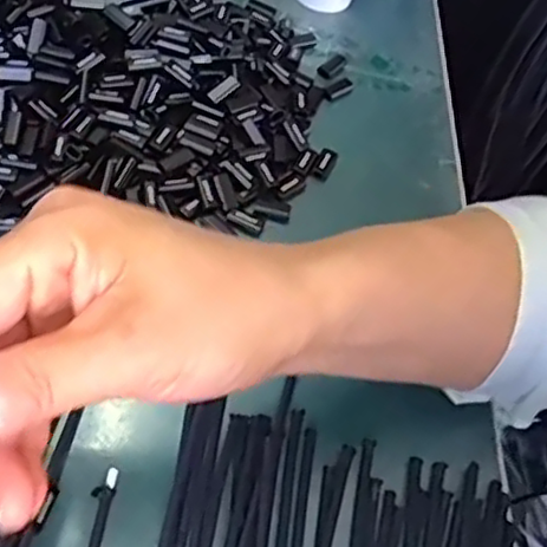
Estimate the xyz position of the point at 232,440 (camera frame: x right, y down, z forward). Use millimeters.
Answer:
(-19, 72, 328)

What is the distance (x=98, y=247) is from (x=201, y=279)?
3.0 cm

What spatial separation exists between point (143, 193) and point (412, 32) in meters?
0.239

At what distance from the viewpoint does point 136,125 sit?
390 mm

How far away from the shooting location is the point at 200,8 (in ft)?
1.432

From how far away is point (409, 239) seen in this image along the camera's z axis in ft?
0.903

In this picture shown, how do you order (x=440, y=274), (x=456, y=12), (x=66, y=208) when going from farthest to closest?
(x=456, y=12)
(x=440, y=274)
(x=66, y=208)

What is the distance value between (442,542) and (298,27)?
12.55 inches

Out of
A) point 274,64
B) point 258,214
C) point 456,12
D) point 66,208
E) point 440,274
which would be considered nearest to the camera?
point 66,208

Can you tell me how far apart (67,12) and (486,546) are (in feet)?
1.095

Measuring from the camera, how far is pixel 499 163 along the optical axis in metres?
0.686

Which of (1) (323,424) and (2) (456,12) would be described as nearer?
(1) (323,424)

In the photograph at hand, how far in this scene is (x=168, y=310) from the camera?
0.201 m

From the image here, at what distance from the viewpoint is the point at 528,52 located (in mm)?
618

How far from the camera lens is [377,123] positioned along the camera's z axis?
1.473ft

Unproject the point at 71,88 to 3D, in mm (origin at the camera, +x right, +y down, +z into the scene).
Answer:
(-109, -100, 388)

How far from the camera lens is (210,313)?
207mm

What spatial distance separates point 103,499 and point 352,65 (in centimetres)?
30.6

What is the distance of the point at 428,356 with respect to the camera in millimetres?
293

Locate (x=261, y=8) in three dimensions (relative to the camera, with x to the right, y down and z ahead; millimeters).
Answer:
(-8, -174, 482)

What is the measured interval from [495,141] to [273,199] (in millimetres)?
345

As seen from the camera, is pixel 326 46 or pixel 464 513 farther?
pixel 326 46
